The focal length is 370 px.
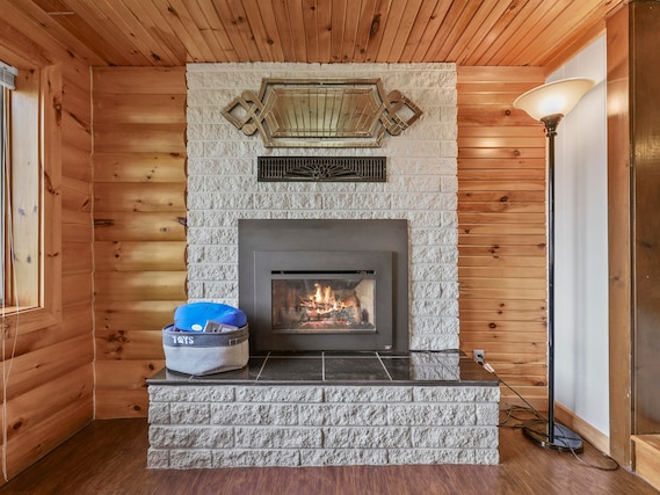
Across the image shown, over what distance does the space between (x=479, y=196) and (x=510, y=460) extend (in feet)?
4.92

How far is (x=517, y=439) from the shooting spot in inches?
81.0

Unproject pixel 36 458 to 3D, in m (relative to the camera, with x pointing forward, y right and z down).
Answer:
(1.81, -1.48, 1.06)

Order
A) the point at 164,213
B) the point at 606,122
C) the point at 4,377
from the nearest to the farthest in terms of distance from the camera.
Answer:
the point at 4,377 < the point at 606,122 < the point at 164,213

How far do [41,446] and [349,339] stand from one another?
171 cm

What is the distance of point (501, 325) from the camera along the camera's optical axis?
244 cm

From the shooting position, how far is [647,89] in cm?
181

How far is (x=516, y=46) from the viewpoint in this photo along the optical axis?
2189mm

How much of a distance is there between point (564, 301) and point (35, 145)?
3101 mm

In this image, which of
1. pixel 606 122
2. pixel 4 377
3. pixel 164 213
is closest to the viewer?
pixel 4 377

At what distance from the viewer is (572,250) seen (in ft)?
7.28

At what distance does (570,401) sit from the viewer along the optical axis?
87.6 inches

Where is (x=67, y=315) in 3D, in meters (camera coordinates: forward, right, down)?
(2.05, -1.49, 0.39)

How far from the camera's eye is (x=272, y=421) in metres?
1.78

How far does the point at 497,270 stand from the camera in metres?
2.44

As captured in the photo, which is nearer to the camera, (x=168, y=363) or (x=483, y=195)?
(x=168, y=363)

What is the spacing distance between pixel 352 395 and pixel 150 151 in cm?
188

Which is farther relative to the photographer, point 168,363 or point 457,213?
point 457,213

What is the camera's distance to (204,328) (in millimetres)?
1861

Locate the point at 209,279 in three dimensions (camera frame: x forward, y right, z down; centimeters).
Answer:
(226, -75, 20)

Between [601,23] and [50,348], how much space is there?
3.35 meters

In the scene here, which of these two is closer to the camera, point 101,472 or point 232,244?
point 101,472

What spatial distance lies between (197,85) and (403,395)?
213cm
